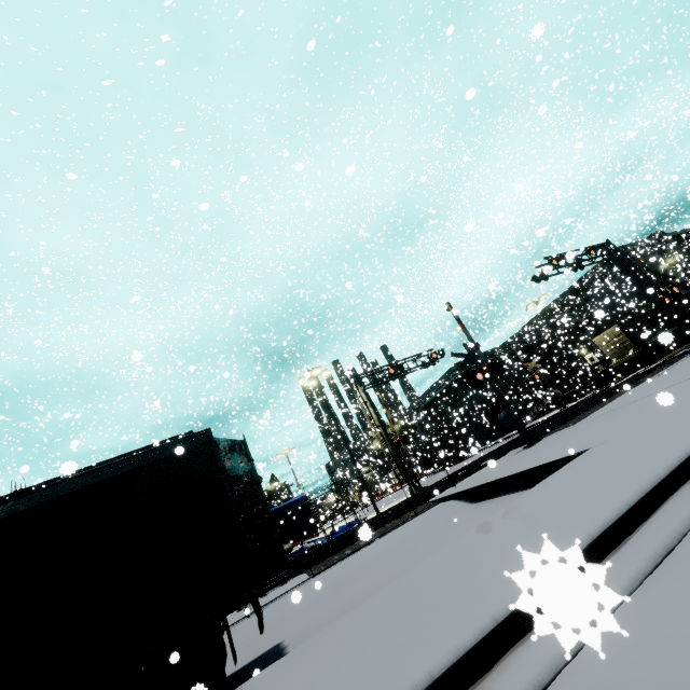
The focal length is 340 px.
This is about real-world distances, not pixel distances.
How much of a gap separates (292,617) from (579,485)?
7.72m

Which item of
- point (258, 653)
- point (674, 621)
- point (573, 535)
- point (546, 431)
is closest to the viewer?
point (674, 621)

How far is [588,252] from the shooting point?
23.7 m

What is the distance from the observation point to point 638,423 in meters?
7.23

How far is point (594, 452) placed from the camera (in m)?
6.70

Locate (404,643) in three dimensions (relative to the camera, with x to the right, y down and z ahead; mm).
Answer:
(529, 2636, 3051)

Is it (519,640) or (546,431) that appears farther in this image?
(546,431)

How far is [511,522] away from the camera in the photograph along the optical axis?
4.98 m

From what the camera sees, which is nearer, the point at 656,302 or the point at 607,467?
the point at 607,467

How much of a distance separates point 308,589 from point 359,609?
6177 mm

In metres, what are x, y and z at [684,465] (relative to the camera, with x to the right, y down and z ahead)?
(3.80, 1.35, 3.87)

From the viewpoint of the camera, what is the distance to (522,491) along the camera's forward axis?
9.28 meters

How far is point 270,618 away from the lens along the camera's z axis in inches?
355

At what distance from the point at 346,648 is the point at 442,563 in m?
1.76

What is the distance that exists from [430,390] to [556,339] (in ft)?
69.0

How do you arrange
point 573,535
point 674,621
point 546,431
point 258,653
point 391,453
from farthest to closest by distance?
point 391,453 > point 546,431 > point 258,653 > point 573,535 > point 674,621

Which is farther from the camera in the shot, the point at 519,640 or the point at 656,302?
the point at 656,302

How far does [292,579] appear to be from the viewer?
11.6 m

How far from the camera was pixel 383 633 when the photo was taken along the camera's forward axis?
3.47 meters

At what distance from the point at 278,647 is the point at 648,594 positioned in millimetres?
7002

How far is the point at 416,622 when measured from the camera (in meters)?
3.31

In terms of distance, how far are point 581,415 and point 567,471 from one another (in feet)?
46.7

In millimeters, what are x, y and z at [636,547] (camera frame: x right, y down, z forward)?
(2551, 1768, 3018)
